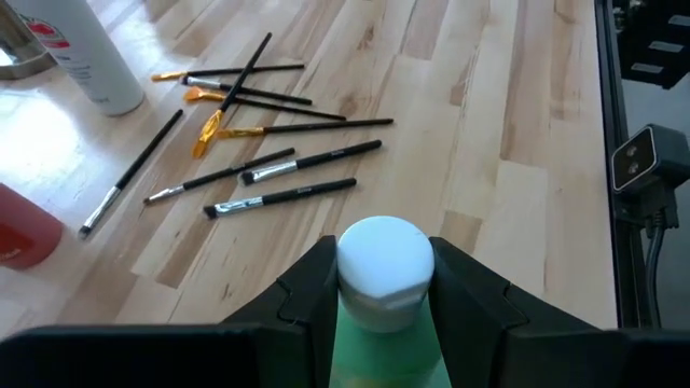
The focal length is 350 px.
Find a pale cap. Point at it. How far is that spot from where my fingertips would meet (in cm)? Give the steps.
Where the fingertips would meet: at (379, 258), depth ≈ 11.0 cm
Pale cap: at (384, 296), depth ≈ 8.8 cm
Forward = object depth - fingertip depth = 8.8 - 11.0 = -2.2 cm
Right of the fingertips ≈ -0.1 cm
Down from the fingertips ≈ 0.6 cm
Distance = sqrt(forward^2 + right^2 + down^2) = sqrt((-2.2)^2 + (-0.1)^2 + 0.6^2) = 2.3 cm
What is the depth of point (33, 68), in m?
0.395
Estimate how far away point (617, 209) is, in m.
0.291
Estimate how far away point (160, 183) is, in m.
0.317
